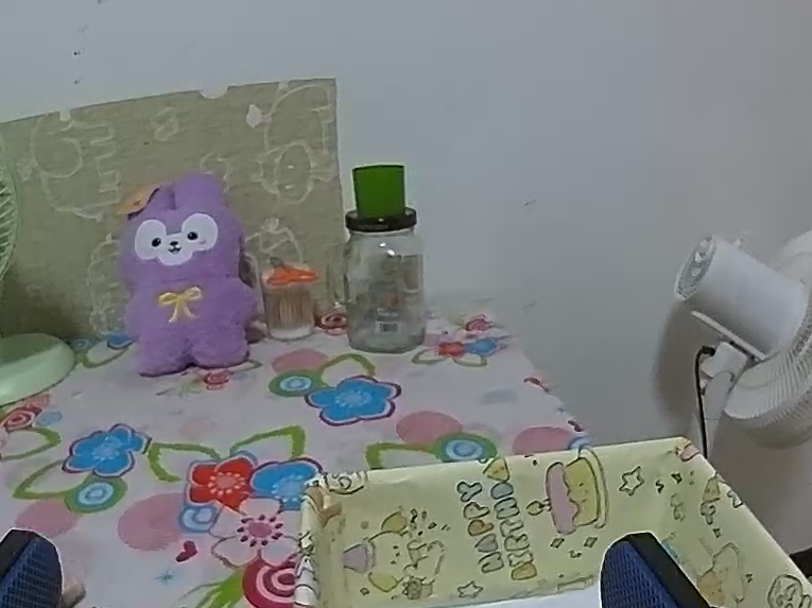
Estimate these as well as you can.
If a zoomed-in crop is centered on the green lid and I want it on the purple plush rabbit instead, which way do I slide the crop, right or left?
Left.

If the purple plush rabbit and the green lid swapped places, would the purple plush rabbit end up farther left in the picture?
No.

